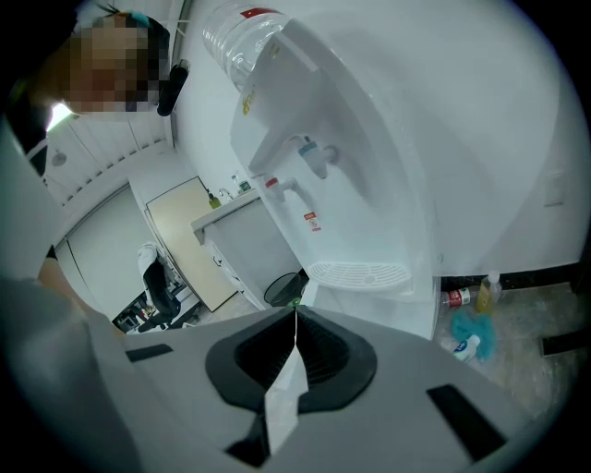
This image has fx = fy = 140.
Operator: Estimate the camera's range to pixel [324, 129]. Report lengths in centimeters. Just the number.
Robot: 17.0
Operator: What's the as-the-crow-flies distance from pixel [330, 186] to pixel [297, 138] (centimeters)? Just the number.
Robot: 9.5
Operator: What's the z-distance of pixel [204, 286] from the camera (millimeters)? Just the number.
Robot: 1582
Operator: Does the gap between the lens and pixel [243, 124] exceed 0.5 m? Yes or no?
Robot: no
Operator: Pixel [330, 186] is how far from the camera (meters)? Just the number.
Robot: 0.222
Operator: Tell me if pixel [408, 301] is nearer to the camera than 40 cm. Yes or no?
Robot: yes
